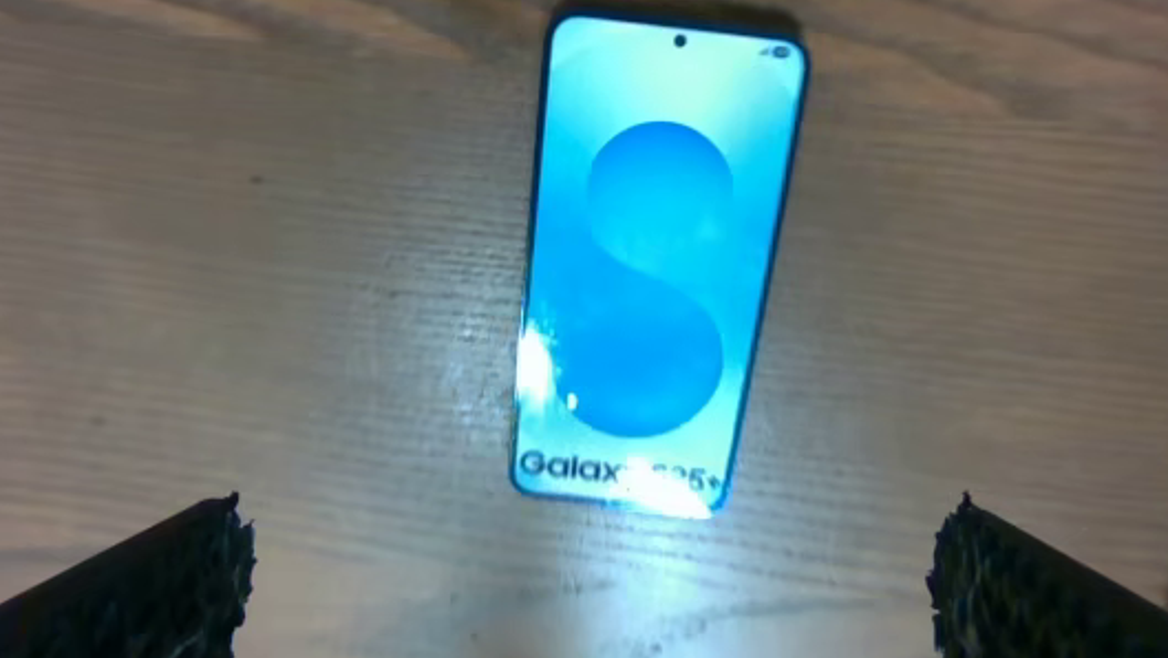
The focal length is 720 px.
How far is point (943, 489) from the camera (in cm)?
25.5
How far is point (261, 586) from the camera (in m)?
0.269
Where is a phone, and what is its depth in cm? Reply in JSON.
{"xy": [672, 91], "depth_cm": 20.4}
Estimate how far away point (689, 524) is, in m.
0.259
